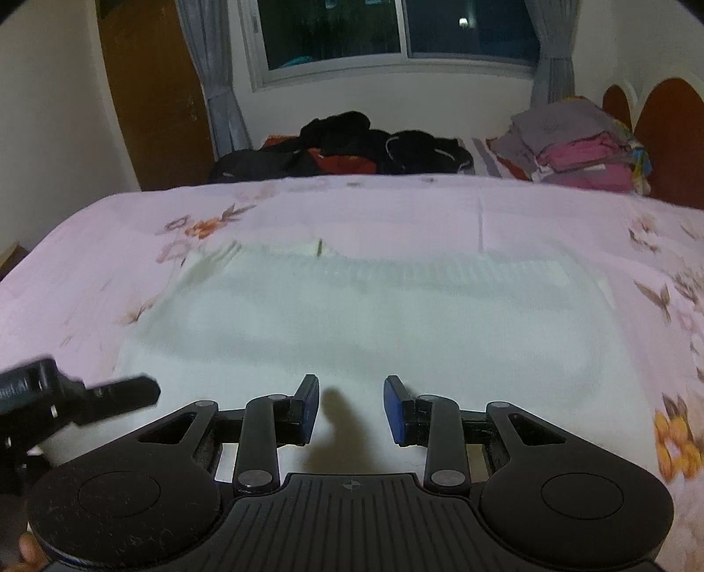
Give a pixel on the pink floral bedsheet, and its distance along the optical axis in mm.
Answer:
[110,247], 397 mm

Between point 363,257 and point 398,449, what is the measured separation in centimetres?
17.8

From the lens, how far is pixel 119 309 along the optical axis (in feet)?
0.938

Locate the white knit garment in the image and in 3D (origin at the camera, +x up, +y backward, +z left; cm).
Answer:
(374, 326), at (-1.5, -22.5, -1.9)

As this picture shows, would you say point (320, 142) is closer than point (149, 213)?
No

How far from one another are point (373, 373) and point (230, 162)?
3.598 ft

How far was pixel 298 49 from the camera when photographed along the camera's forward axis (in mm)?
1435

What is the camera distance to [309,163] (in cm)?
105.1

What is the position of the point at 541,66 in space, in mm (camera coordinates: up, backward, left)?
(1240, -1139, -1015)

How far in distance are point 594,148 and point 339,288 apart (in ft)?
4.079

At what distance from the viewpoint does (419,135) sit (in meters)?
1.042

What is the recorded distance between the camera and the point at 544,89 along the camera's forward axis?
120.5cm

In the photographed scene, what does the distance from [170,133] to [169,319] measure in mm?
2173

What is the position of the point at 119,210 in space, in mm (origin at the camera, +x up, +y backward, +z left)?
(186, -514, 453)

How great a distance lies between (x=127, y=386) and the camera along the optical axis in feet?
0.434

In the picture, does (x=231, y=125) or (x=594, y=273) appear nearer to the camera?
(x=594, y=273)

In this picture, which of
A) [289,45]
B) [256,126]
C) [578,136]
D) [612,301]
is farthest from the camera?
[256,126]

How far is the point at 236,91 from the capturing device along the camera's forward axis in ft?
5.156

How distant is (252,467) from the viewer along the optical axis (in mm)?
60
